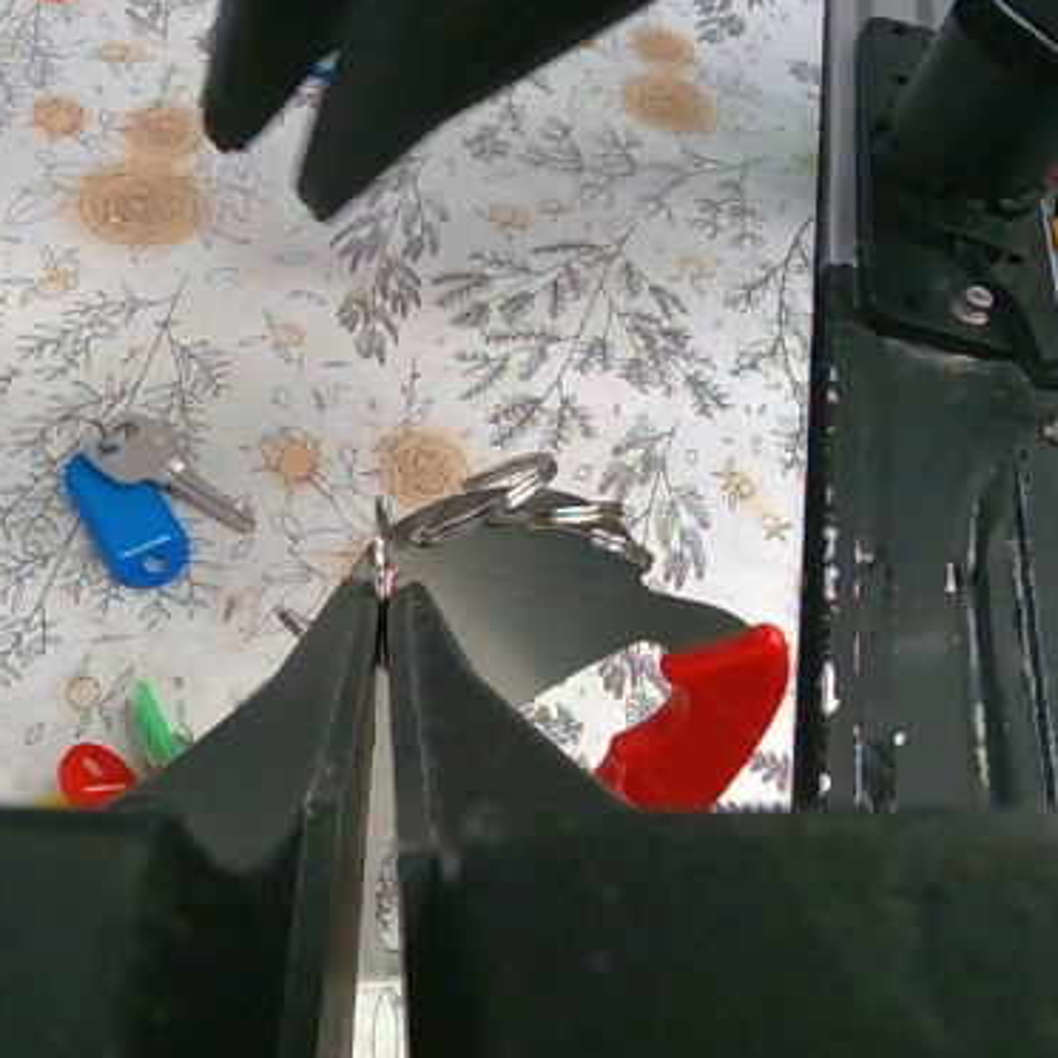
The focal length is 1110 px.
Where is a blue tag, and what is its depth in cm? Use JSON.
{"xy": [129, 519], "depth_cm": 29.7}
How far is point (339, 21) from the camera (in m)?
0.20
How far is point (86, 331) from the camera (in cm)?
33.9
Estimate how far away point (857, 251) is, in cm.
40.5
